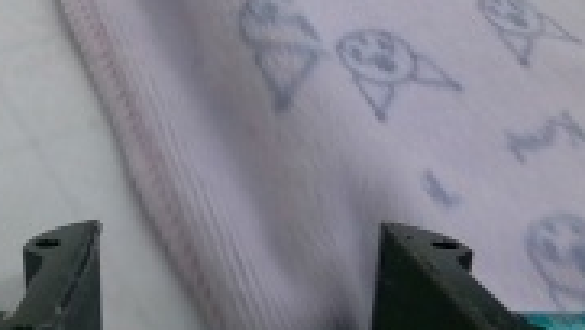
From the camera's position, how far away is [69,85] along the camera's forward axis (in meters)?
0.138

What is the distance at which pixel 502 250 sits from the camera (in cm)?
14.1

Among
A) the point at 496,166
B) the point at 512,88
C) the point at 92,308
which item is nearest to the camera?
the point at 92,308

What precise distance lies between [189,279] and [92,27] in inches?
2.61

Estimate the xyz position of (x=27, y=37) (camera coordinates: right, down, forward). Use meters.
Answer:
(-0.055, -0.027, 0.142)

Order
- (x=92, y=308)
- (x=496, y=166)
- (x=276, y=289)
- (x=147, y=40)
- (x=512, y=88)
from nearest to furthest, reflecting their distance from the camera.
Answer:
(x=92, y=308) → (x=276, y=289) → (x=147, y=40) → (x=496, y=166) → (x=512, y=88)

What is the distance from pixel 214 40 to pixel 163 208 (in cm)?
4.5

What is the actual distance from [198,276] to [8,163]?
4.3 cm

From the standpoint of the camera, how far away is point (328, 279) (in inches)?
4.33

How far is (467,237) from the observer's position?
139 millimetres

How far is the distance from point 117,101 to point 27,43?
25 mm

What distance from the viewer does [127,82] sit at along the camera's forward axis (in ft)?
0.441

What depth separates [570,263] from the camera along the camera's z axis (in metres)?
0.148

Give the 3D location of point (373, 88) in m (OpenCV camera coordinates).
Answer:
(0.017, -0.016, 0.164)

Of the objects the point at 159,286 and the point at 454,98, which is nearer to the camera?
the point at 159,286

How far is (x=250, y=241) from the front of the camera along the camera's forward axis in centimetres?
11.1

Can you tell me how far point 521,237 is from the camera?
0.484 feet

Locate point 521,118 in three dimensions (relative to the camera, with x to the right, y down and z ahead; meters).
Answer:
(0.054, -0.010, 0.182)

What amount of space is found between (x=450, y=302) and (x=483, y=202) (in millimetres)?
71

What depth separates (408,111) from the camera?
0.542ft

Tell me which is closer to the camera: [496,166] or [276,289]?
[276,289]

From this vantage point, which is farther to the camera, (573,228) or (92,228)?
(573,228)
